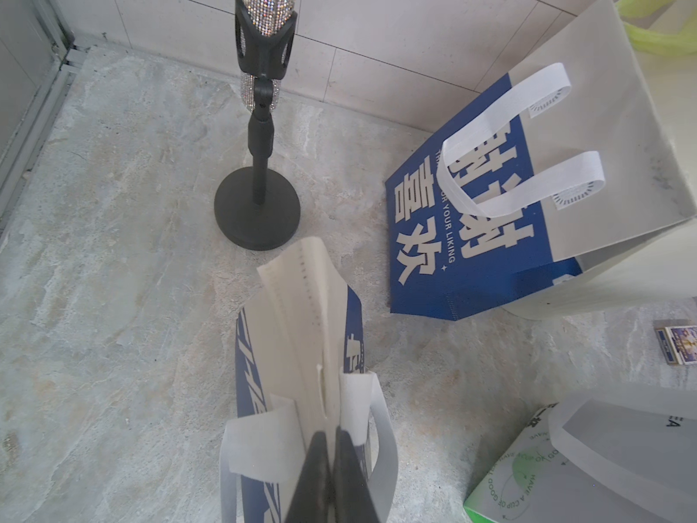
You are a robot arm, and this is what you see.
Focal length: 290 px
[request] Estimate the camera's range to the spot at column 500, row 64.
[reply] I'd estimate 18.4 in.
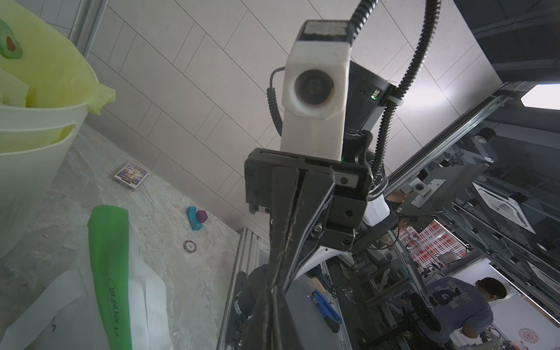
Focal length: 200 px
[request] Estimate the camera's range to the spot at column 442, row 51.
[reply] I'd estimate 22.1 in.
